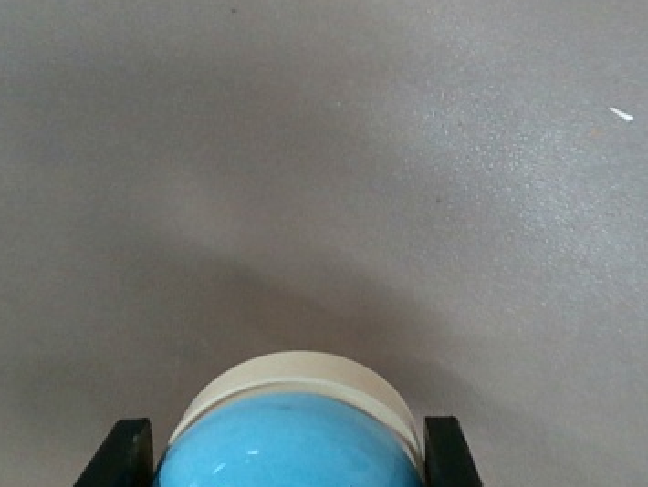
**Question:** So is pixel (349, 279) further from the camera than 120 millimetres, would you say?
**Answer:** Yes

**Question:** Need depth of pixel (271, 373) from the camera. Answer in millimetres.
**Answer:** 148

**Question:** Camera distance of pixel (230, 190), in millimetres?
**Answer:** 188

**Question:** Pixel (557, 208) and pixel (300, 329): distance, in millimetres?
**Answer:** 75

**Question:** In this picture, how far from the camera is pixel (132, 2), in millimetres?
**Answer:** 181

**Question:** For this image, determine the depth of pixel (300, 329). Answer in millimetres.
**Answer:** 193

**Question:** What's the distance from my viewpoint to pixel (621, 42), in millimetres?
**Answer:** 176

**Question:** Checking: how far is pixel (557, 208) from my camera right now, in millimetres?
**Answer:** 184

